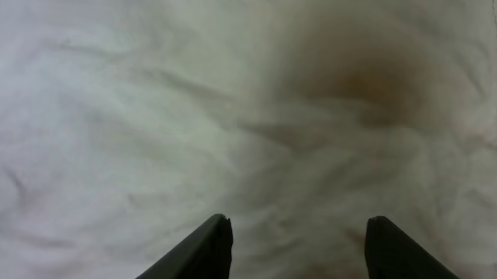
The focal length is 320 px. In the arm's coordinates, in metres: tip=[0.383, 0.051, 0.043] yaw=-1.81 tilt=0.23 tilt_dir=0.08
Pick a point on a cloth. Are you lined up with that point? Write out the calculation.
Cloth: at (305, 85)
Going straight down, the gripper lands at: (306, 168)
Gap right in the image ≈ 0.000 m
Gap up in the image ≈ 0.038 m
Image right, in the arm's axes = (cos(yaw), sin(yaw)) = (cos(-1.81), sin(-1.81)) = (-0.237, -0.972)
Image up, in the arm's axes = (-sin(yaw), cos(yaw)) = (0.972, -0.237)
Move = gap right × image right + gap up × image up = 0.000 × (-0.237, -0.972) + 0.038 × (0.972, -0.237) = (0.037, -0.009) m
Target = tip + move = (0.383, 0.051) + (0.037, -0.009) = (0.420, 0.042) m
Length of the move = √(0.037² + (-0.009)²) = 0.038 m
Lined up (within 0.02 m)? 0.038 ≥ 0.02, so no
